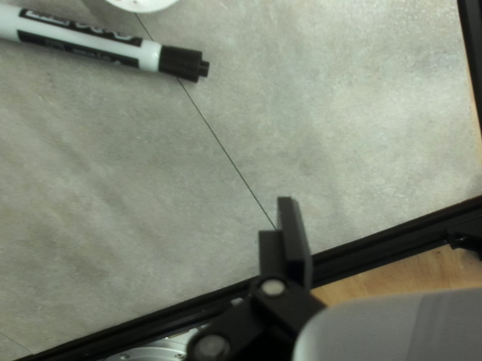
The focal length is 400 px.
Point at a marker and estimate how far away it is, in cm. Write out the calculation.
Position in the image: (18, 24)
Opposite edges: (89, 57), (96, 27)
Apparent size = √((96 − 89)² + (57 − 27)²) = 31 px
True size ≈ 1.6 cm
Depth = focal length × true size ÷ apparent size = 400 × 1.6 ÷ 31 = 20.6 cm
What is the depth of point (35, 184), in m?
0.291
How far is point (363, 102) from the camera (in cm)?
25.7
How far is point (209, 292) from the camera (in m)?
0.366
